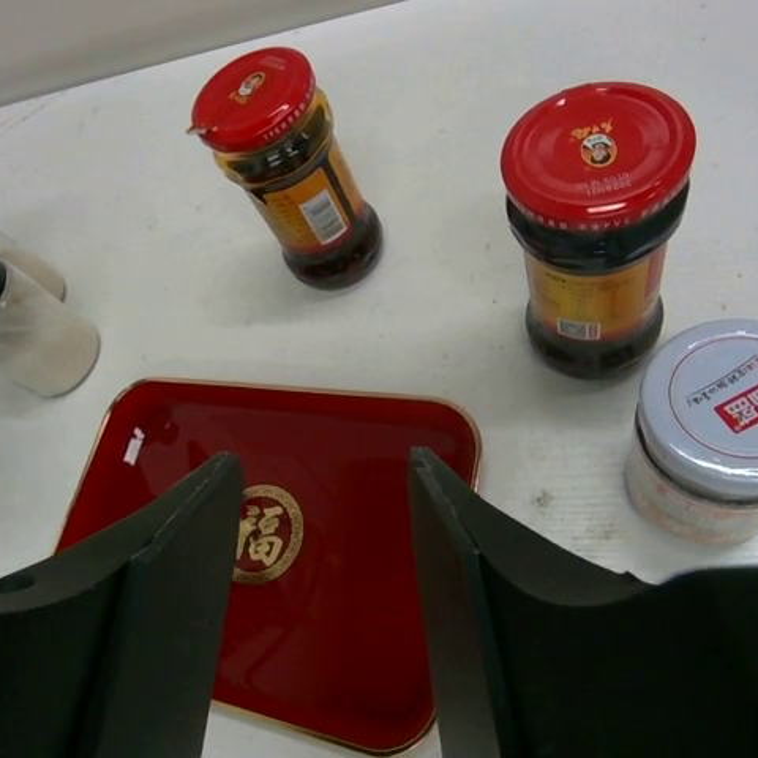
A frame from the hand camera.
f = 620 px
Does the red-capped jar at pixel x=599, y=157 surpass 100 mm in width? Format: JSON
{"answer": false}
